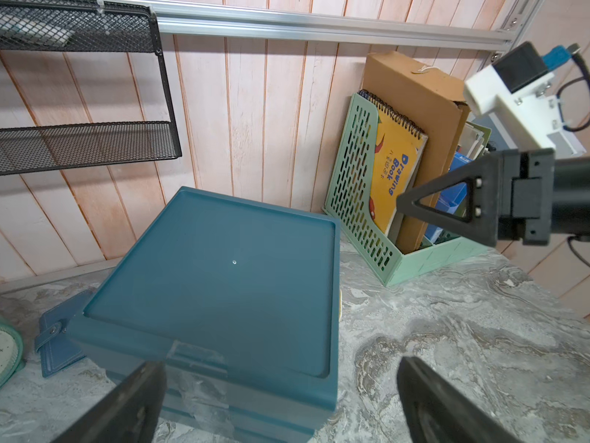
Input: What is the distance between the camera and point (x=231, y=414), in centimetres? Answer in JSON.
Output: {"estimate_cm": 22.4}
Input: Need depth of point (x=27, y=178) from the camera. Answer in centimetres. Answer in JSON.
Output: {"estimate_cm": 36.4}
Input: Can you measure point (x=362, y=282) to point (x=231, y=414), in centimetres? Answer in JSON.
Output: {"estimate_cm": 35.0}
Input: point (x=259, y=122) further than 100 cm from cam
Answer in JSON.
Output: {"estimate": false}
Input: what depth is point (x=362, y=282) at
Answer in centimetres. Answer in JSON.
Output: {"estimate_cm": 51.0}
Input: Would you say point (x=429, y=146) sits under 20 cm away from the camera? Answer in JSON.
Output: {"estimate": false}
